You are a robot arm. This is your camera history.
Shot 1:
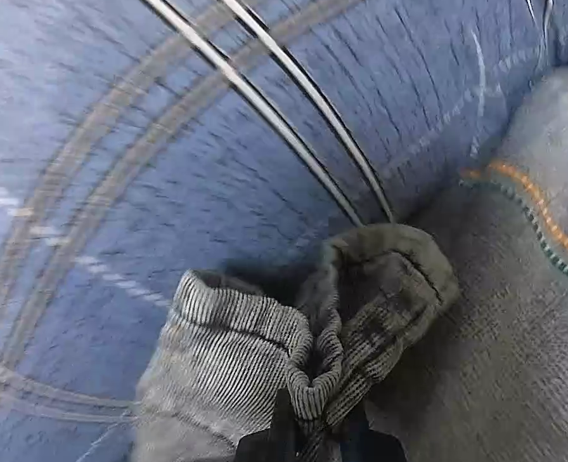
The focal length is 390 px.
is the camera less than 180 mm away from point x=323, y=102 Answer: Yes
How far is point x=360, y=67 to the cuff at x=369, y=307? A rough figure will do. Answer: As the crow flies, point x=360, y=67 to the cuff at x=369, y=307 is 75 mm.
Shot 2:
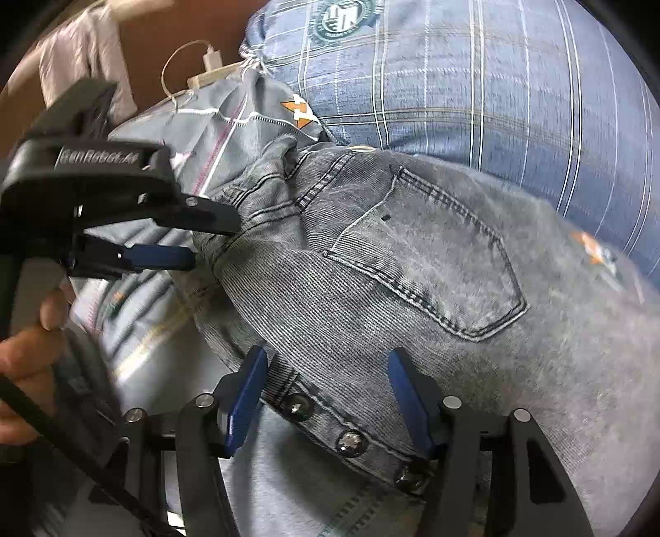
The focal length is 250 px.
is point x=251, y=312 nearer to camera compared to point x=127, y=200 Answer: No
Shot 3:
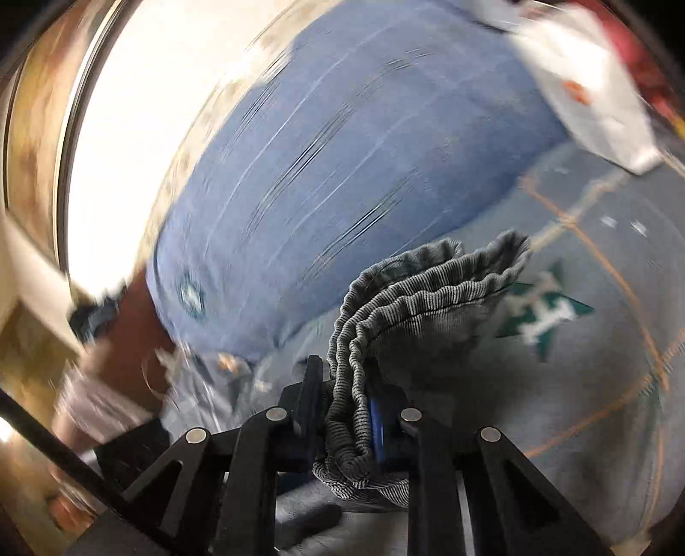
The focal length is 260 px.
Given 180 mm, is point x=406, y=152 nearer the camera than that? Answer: No
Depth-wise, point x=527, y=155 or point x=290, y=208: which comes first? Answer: Of point x=527, y=155 and point x=290, y=208, the one in front from the camera's view is point x=527, y=155.
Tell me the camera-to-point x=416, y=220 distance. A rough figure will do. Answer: The camera sees point x=416, y=220 at a depth of 444 mm.
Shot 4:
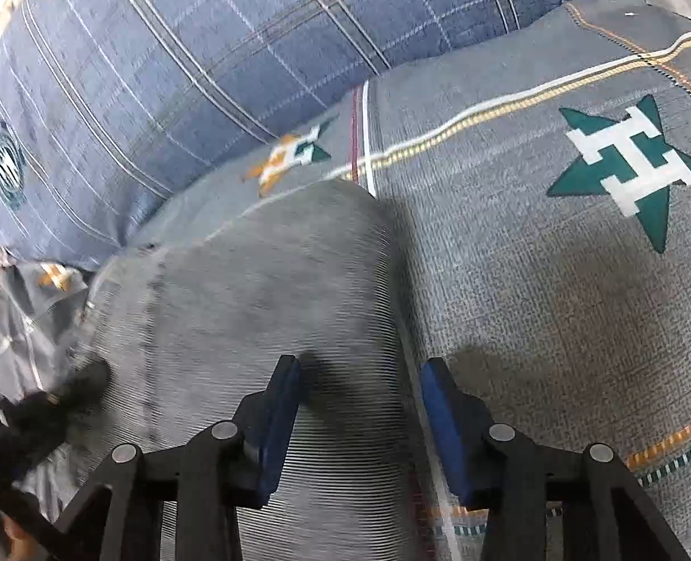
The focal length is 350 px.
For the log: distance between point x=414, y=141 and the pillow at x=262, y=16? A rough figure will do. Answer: Going straight from point x=414, y=141 to the pillow at x=262, y=16 covers 218 mm.
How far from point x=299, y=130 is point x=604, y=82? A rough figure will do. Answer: Measured point to point, point x=604, y=82 and point x=299, y=130 are 282 mm apart.
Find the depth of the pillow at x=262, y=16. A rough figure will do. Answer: Measured from the camera, the pillow at x=262, y=16 is 262 mm away.
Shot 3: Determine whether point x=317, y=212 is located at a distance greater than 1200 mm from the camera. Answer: No
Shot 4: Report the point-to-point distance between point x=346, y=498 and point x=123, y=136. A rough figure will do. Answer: Measured point to point, point x=346, y=498 and point x=123, y=136 are 447 mm apart.
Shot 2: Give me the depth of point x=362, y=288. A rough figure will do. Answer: Relative to the camera, point x=362, y=288 sits at a depth of 129 mm.
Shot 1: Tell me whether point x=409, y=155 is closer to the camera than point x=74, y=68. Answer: No
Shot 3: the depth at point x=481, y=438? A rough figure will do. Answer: The estimated depth of point x=481, y=438 from the camera is 64 mm.
